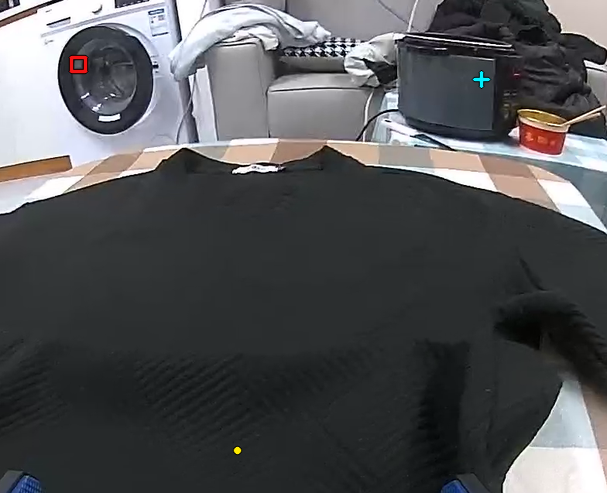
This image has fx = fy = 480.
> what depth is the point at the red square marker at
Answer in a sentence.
The point at the red square marker sits about 1774 millimetres away.
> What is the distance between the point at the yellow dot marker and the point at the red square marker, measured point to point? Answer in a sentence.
My estimate is 2035 millimetres.
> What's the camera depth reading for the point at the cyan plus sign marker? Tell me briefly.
862 millimetres.
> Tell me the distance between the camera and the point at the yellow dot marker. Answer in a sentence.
It's about 183 millimetres away.
